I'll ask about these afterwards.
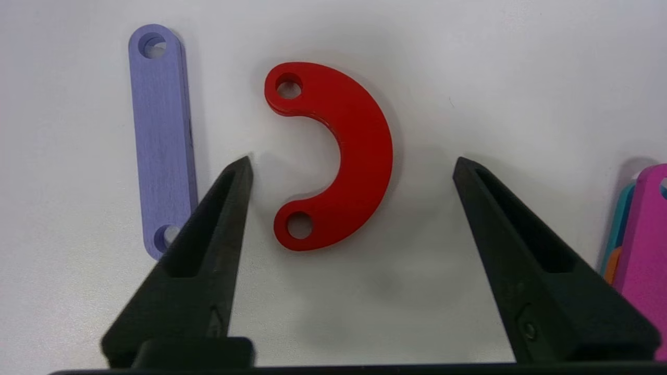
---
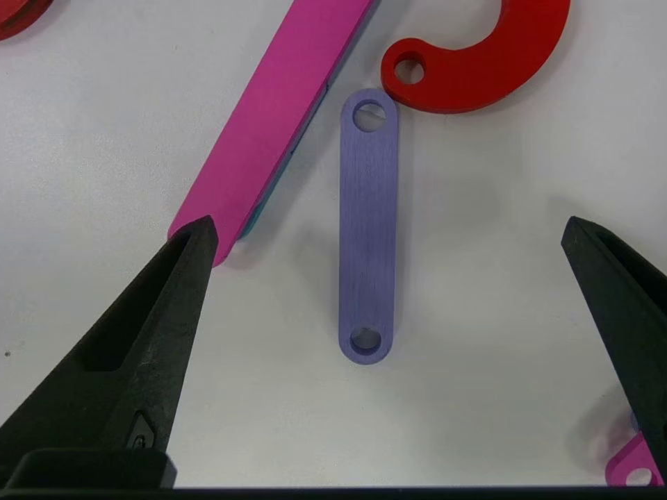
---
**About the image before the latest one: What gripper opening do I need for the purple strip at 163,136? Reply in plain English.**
It's about 19 millimeters across.

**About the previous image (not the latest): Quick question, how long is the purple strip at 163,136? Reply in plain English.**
I'd put the purple strip at 163,136 at 74 millimeters.

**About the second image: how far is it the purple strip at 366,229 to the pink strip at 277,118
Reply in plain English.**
The distance is about 44 millimeters.

